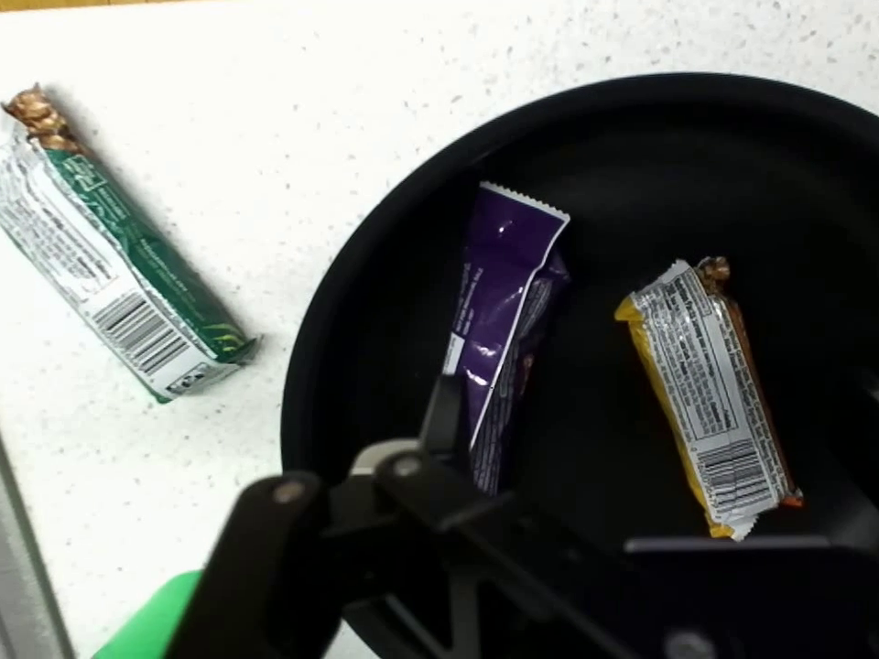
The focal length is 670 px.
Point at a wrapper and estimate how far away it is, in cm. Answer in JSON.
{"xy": [682, 317], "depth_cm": 26.3}
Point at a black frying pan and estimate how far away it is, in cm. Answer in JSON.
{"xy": [698, 166], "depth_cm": 26.5}
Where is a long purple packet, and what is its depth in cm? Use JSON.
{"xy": [515, 277], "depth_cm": 24.7}
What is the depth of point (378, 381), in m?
0.29
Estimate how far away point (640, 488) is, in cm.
31.2
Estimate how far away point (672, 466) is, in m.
0.31
